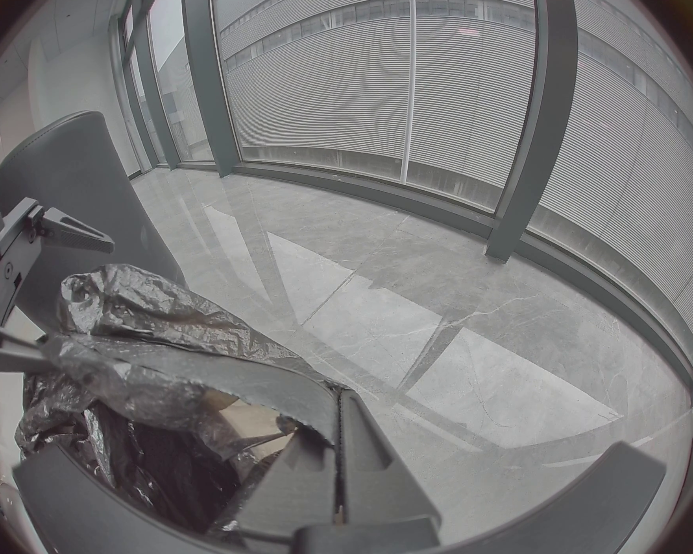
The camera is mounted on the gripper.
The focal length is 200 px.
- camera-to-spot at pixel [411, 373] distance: 31 centimetres
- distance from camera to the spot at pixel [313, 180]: 83 centimetres
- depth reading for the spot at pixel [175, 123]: 131 centimetres
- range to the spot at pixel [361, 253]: 52 centimetres
